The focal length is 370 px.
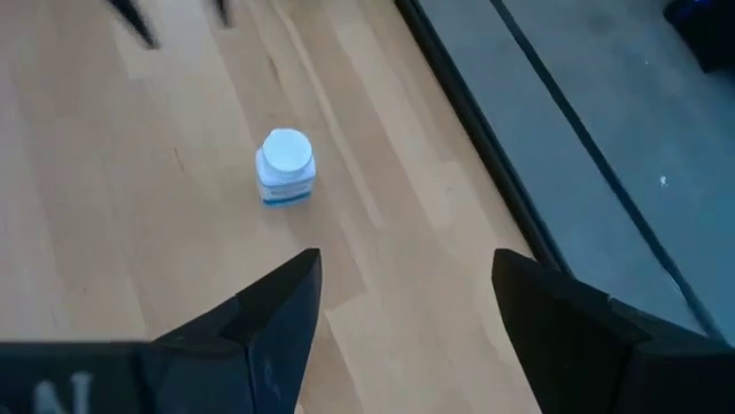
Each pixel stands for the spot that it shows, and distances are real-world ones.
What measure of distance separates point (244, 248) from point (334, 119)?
0.573 ft

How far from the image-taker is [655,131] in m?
2.00

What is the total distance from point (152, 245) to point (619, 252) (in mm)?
1897

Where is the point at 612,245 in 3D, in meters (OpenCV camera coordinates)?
(1.110, 0.186, 1.670)

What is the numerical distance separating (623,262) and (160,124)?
1896mm

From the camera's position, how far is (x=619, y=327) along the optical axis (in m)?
0.06

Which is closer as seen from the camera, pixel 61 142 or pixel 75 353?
pixel 75 353

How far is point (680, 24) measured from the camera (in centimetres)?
240.2

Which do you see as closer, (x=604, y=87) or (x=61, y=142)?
(x=61, y=142)

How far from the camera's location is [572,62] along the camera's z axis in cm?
202.1

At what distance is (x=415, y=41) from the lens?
0.49 metres

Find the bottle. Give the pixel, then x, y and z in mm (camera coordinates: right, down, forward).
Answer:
(285, 167), at (-66, -30, 298)

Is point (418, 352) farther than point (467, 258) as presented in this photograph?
No

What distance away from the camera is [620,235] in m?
1.70

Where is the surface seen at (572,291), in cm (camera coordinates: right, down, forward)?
(4.3, 1.8, 7.7)

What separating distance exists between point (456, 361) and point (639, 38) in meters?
2.73

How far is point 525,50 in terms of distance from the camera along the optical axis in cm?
196.5

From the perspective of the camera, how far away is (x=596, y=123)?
190.7 centimetres
